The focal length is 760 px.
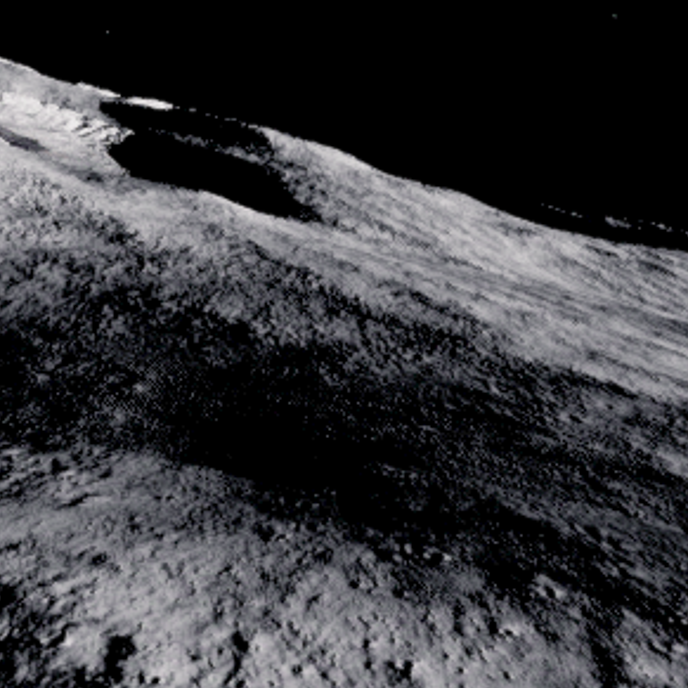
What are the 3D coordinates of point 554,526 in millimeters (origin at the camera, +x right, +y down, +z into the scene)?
(9113, 7915, 31009)

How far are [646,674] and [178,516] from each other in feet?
61.6

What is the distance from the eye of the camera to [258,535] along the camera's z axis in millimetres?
28736

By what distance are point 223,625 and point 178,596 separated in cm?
238

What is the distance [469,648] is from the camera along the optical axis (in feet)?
64.6

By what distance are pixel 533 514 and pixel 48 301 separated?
52.9 m

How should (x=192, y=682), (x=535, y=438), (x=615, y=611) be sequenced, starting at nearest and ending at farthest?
(x=192, y=682) < (x=615, y=611) < (x=535, y=438)

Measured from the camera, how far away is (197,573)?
79.9 feet

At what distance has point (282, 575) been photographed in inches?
967

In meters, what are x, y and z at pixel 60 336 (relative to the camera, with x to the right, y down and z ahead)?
(-21.39, -0.19, 63.51)

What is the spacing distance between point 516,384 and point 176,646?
158 ft

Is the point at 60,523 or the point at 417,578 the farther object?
the point at 60,523

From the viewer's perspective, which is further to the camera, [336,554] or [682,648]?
[336,554]

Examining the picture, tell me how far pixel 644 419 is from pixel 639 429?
407cm

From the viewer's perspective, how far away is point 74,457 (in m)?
39.5

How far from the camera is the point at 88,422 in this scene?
4618 cm

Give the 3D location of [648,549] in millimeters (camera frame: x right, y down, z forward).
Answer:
(12482, 8491, 28873)

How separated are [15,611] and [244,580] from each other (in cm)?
628

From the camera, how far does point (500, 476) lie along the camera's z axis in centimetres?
3804

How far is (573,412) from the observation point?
54.7m

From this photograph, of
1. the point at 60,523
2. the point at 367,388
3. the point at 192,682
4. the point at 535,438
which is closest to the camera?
the point at 192,682

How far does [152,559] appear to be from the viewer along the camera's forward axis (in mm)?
25420
